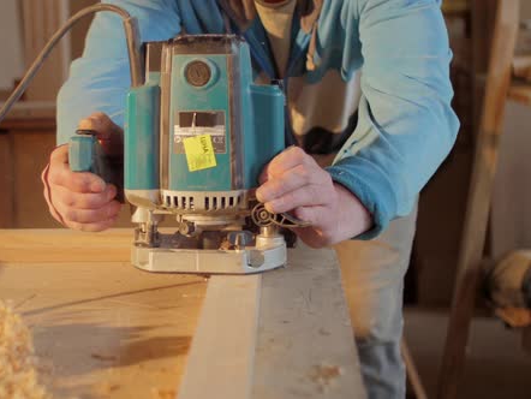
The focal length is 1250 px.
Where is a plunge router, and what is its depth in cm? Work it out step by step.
Position in the image: (197, 158)
Edges: (188, 35), (209, 273)
Size in pixels = sqrt((209 - 188)^2 + (273 - 35)^2) = 239 px
Real size: about 27.5 cm
Depth = focal length * real size / size in pixels = 1250 * 27.5 / 239 = 143.8 cm
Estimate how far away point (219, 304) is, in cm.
136.9
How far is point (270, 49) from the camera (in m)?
1.908
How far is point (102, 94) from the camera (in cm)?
175.1
